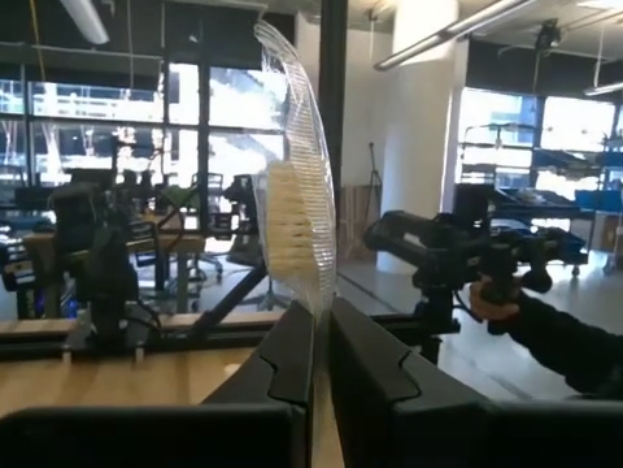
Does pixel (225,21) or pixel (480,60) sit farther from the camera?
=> pixel (480,60)
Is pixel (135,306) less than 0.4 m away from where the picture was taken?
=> no
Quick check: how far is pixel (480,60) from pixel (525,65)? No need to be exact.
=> approximately 0.6 m
